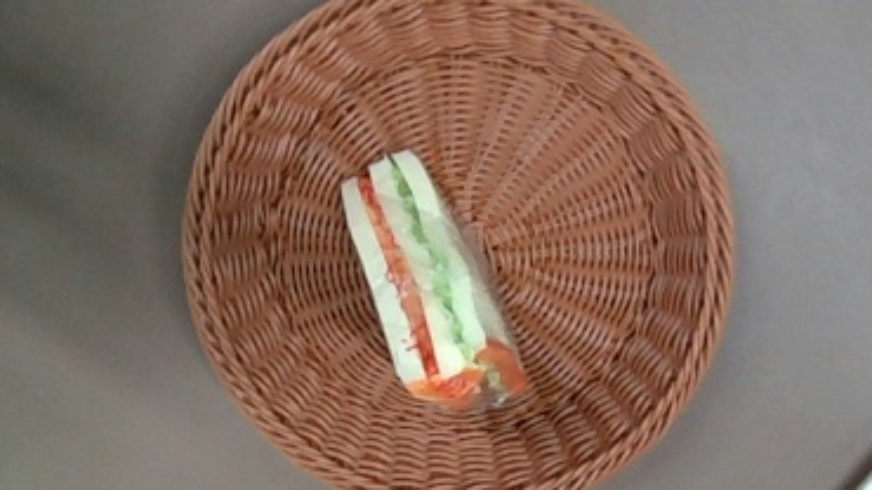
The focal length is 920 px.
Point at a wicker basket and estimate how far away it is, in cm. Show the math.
Position in the image: (564, 142)
Opposite edges: (185, 245), (731, 245)
Size in the image = 731 - 185 = 546 px
Physical size: about 28.9 cm
Depth = focal length * physical size / size in the image = 920 * 28.9 / 546 = 48.7 cm
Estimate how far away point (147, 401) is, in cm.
56.8
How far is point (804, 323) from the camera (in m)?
0.541
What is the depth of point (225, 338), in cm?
49.7
